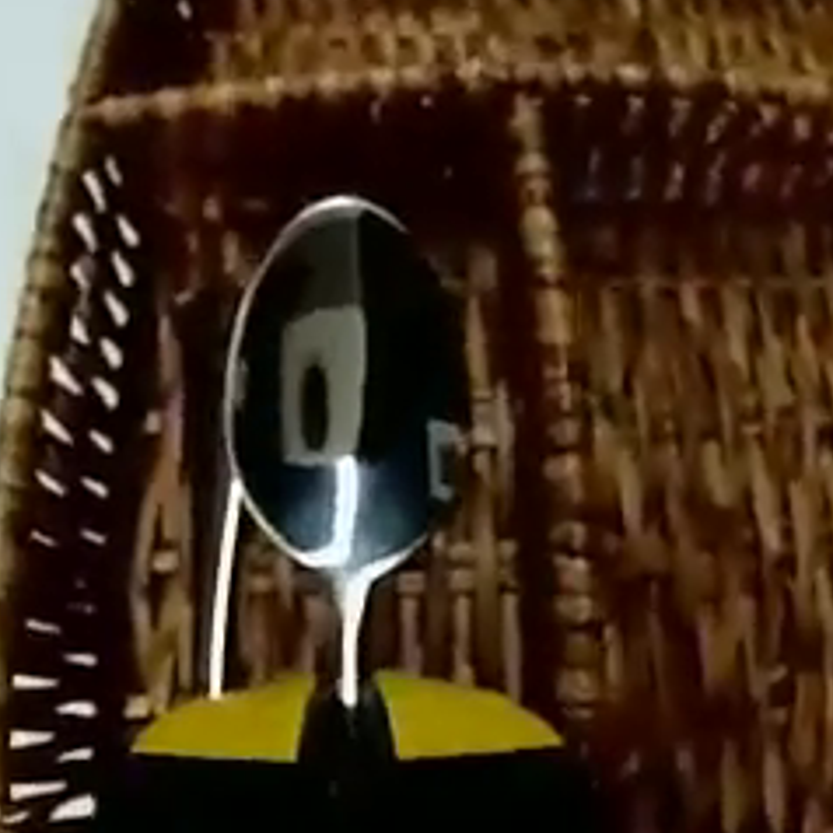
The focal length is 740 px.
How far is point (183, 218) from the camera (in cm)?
15.4
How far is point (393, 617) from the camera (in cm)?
12.8
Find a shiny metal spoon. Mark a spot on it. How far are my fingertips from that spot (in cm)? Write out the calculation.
Where the fingertips would meet: at (297, 652), depth ~ 12.4 cm
Shiny metal spoon: at (344, 386), depth ~ 12.8 cm
Forward = object depth - fingertip depth = 12.8 - 12.4 = 0.4 cm
Right of the fingertips ~ 0.8 cm
Down from the fingertips ~ -4.7 cm
Straight-line distance = sqrt(forward**2 + right**2 + down**2) = sqrt(0.4**2 + 0.8**2 + (-4.7)**2) = 4.8 cm
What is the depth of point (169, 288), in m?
0.157
